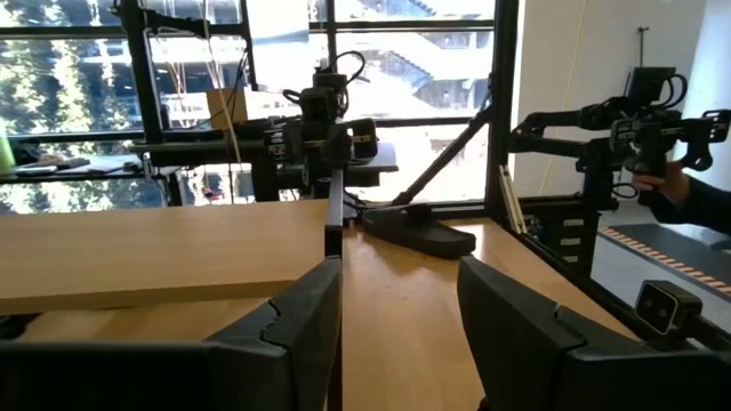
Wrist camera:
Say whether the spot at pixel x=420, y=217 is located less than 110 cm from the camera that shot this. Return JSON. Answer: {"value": true}
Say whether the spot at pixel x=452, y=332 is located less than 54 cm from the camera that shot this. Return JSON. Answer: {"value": true}
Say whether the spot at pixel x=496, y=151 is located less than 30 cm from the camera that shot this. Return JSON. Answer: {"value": false}
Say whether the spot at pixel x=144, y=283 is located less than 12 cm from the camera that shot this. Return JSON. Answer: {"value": false}
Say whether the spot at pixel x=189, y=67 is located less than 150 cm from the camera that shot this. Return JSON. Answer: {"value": false}
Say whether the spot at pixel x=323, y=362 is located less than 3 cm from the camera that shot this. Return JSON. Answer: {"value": false}
